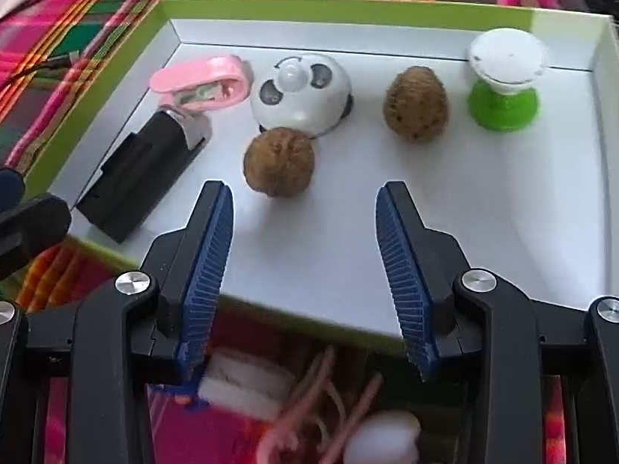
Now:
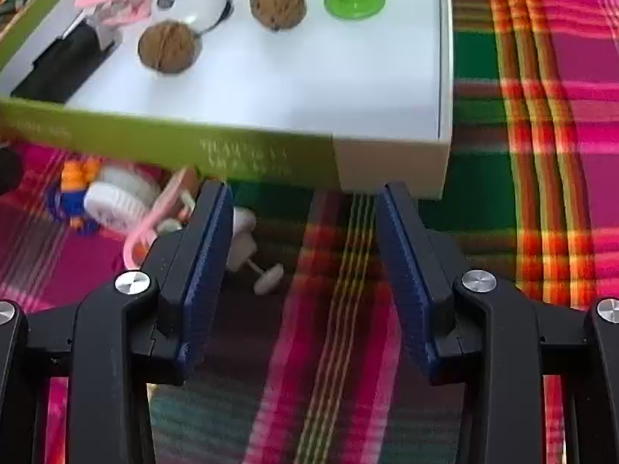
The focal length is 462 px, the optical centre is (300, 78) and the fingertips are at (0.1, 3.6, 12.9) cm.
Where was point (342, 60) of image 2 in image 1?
[497, 189]
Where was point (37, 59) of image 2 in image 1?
[107, 163]
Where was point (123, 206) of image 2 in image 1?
[252, 408]
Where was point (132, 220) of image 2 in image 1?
[264, 420]
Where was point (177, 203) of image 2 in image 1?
[320, 399]
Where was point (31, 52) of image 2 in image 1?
[98, 145]
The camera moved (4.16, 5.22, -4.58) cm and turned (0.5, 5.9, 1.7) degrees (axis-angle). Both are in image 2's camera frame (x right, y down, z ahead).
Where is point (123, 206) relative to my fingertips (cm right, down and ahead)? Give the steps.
Match in image 1: (252, 408)
Lens distortion: too large to triangulate
Estimated depth ≈ 15.2 cm
Right of the camera ≈ -6.3 cm
Down from the camera ≈ 4.6 cm
From the fingertips = (right, down, depth) - fingertips = (-6.3, 4.6, 15.2) - (0.1, 3.6, 12.9) = (-6.4, 1.0, 2.3) cm
Between the fingers? no
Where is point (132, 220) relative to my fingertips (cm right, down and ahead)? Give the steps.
Match in image 1: (264, 420)
Lens distortion: too large to triangulate
Estimated depth ≈ 15.2 cm
Right of the camera ≈ -6.0 cm
Down from the camera ≈ 5.1 cm
From the fingertips = (right, down, depth) - fingertips = (-6.0, 5.1, 15.2) - (0.1, 3.6, 12.9) = (-6.1, 1.5, 2.3) cm
Between the fingers? no
